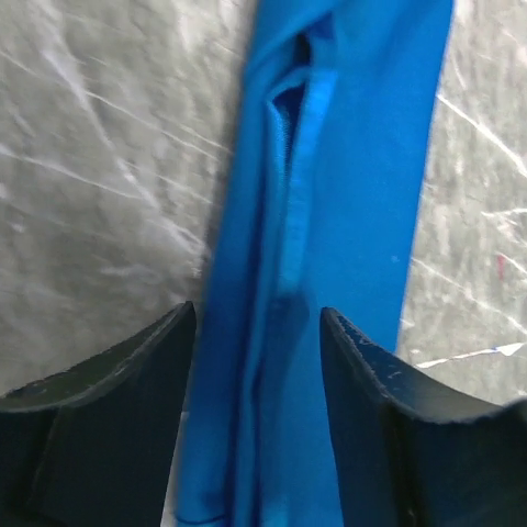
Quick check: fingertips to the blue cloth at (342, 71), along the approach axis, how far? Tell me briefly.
Around 0.069 meters forward.

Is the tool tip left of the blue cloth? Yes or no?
Yes.

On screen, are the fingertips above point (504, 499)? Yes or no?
Yes.

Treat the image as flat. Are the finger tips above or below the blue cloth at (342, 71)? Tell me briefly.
The finger tips appear below the blue cloth at (342, 71) in the image.

